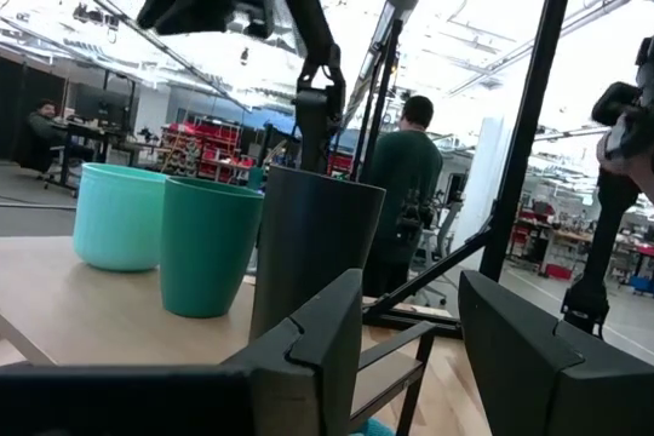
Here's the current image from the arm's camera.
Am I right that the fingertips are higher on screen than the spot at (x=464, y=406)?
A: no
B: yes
B
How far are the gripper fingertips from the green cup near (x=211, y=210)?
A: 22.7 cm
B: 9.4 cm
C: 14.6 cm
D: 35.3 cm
A
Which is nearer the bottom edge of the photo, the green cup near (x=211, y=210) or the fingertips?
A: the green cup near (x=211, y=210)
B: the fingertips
B
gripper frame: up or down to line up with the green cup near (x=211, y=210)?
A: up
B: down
B
